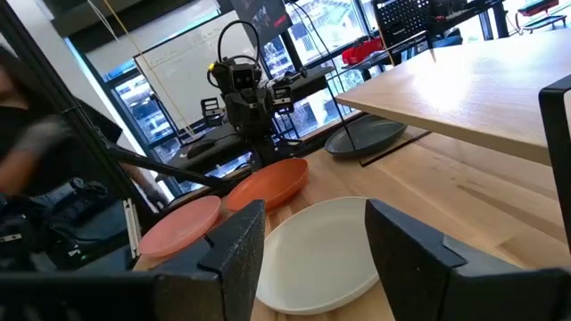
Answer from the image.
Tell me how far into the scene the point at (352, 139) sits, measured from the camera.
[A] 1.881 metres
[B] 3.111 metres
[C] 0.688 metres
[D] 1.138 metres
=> C
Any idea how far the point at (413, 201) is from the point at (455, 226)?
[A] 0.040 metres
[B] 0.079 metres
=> B
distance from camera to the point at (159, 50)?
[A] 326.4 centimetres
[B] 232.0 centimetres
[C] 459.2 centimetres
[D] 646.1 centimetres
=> A
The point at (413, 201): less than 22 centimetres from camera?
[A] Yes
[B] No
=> B
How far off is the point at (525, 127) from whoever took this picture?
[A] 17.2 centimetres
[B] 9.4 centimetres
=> A
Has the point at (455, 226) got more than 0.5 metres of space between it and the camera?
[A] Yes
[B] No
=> B
